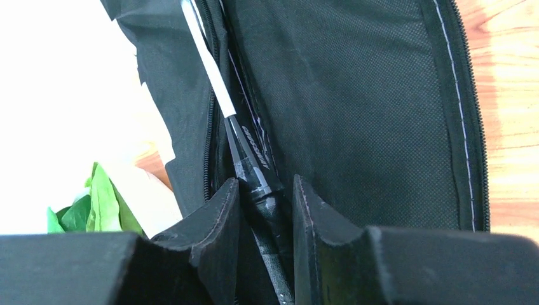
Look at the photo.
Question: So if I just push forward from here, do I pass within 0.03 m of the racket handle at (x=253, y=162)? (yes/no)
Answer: Yes

